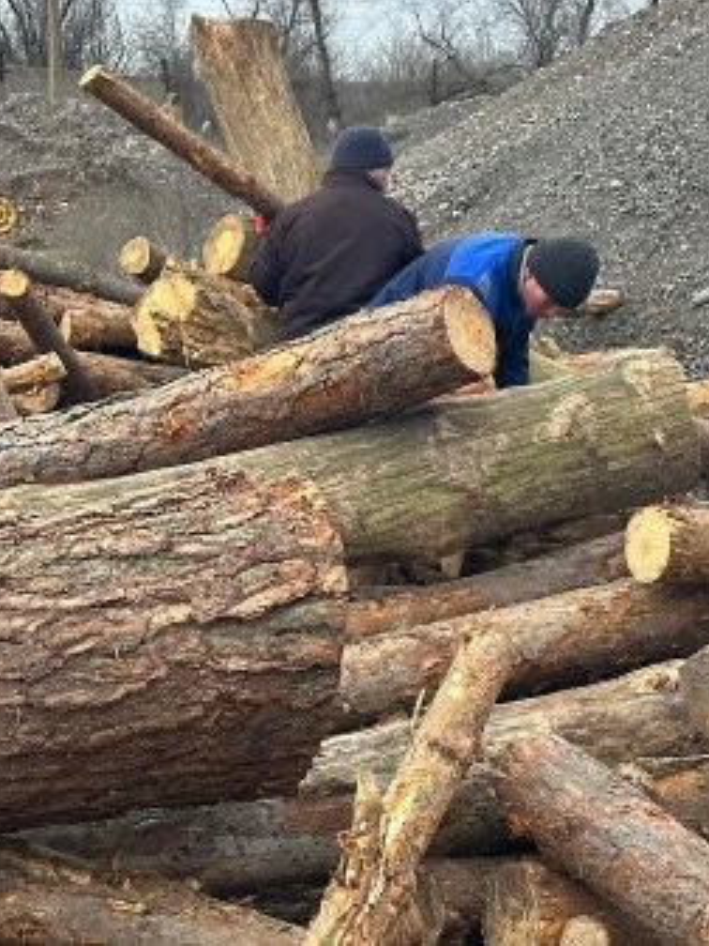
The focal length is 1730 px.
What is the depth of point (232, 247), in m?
7.58
